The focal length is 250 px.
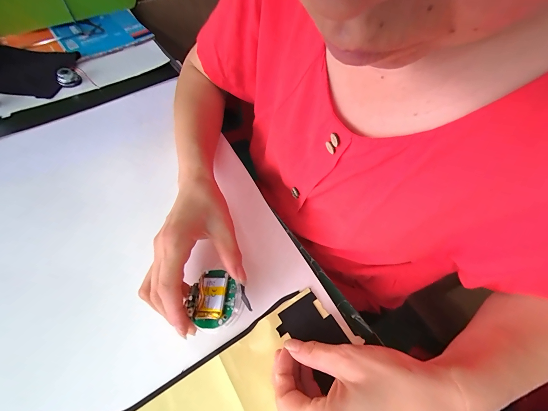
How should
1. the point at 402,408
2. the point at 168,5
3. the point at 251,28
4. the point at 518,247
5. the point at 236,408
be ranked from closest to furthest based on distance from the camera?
the point at 402,408, the point at 518,247, the point at 236,408, the point at 251,28, the point at 168,5

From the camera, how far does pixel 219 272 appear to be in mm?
251

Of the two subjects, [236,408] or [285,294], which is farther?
[285,294]

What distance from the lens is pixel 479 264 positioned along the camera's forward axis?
230 mm

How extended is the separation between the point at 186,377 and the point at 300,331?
11.8cm

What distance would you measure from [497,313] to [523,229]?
11.6 centimetres

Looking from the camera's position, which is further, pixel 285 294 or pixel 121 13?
pixel 121 13

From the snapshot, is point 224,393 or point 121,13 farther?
point 121,13

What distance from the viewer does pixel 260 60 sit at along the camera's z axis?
11.18 inches

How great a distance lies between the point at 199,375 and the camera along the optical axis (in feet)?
0.786

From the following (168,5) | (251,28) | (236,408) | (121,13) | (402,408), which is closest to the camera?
(402,408)

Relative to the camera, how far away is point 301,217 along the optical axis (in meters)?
0.320

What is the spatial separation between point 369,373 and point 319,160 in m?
0.181

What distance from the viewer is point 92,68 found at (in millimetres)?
456

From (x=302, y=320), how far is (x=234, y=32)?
0.332 m

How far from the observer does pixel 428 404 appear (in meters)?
0.168

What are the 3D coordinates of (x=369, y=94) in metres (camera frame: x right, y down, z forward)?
(0.071, -0.084, 0.188)

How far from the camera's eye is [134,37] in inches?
21.14

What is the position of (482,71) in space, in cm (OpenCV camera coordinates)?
(11.9, -7.6, 14.3)

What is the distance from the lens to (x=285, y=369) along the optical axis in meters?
0.219

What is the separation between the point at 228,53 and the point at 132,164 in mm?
309

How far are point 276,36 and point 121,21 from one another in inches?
20.65

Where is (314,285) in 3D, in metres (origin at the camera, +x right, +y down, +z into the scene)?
(0.046, 0.092, 0.287)
